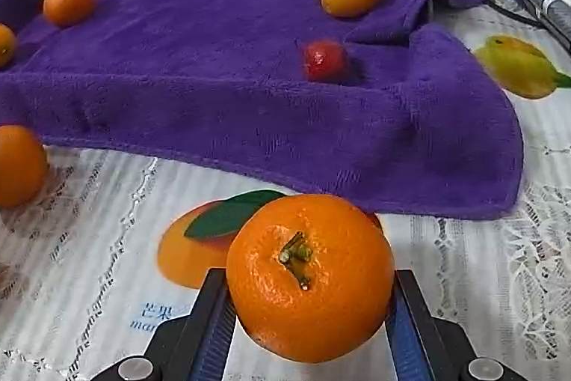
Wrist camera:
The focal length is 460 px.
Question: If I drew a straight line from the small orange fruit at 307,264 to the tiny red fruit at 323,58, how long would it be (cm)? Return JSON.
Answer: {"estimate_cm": 13.7}

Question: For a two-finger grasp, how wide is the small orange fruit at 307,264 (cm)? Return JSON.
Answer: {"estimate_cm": 3.8}

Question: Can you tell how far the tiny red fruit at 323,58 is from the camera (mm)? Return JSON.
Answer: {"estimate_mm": 213}

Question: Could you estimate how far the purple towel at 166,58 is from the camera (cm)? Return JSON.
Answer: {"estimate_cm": 25.4}

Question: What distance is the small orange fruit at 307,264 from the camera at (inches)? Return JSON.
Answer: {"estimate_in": 3.8}

